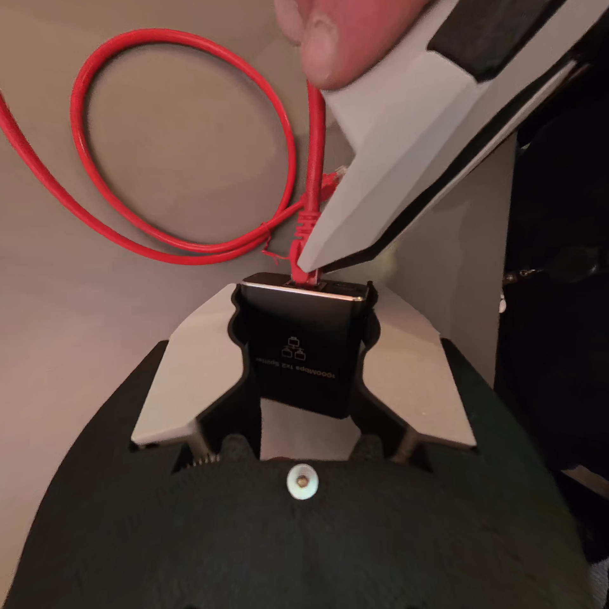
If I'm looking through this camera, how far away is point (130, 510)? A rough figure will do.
5 centimeters

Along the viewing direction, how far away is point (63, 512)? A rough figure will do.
5 centimeters

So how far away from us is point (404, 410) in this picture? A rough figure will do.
7 centimeters

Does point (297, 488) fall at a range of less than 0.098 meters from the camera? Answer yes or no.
Yes

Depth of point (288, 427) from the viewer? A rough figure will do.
20 centimeters

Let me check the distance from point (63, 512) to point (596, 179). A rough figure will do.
35 centimeters

